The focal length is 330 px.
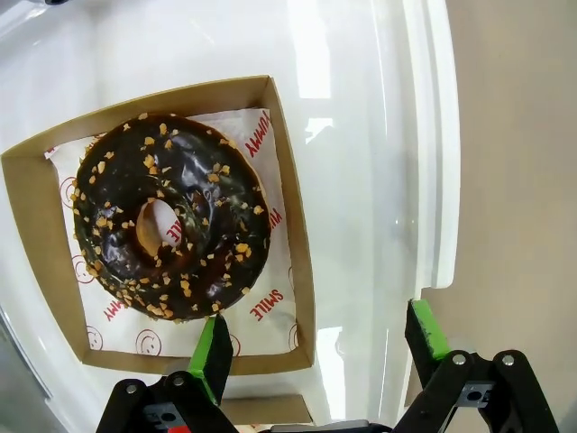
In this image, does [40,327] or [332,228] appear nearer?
[332,228]

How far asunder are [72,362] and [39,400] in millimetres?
80

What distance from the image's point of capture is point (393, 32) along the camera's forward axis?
0.121m

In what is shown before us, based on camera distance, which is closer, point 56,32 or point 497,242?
point 56,32

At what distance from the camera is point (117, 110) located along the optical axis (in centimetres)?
11.5

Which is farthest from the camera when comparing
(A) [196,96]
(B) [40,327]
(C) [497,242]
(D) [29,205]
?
(B) [40,327]

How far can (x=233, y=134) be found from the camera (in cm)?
14.0

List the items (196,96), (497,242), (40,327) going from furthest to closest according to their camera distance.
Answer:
(40,327)
(497,242)
(196,96)

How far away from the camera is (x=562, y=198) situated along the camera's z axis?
0.508 ft

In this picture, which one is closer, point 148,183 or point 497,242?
point 148,183

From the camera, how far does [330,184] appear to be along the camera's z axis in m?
0.149

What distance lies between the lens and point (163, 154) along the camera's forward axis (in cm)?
11.6

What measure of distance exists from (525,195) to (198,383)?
19.0 centimetres

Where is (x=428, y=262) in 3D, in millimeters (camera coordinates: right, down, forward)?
(65, 19, 142)

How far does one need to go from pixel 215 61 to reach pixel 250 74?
0.017 meters

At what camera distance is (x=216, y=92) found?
0.379ft

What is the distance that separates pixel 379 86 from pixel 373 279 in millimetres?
96

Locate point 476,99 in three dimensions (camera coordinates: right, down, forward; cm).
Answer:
(9.6, -6.2, 13.9)

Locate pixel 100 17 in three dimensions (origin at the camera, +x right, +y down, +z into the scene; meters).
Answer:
(-0.090, -0.098, 0.117)

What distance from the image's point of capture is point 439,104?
119 mm

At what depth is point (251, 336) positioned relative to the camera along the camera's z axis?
0.173m

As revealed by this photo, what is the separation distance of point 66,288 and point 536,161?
283 mm

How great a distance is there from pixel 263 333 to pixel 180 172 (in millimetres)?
101
